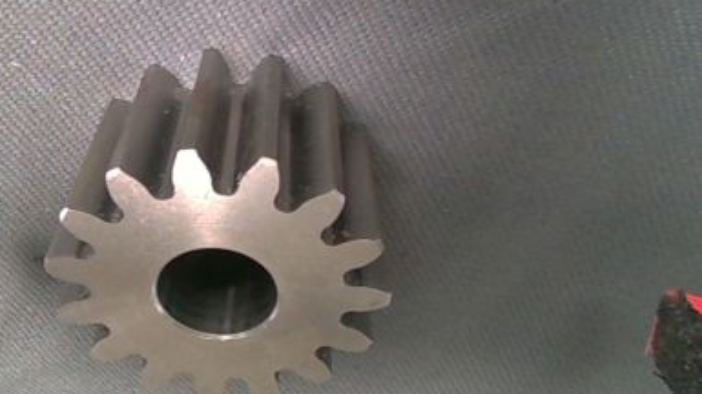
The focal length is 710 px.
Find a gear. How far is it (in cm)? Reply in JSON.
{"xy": [219, 221], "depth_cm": 7.8}
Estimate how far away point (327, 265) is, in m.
0.081
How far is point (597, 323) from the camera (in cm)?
11.8
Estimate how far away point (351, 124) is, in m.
0.097
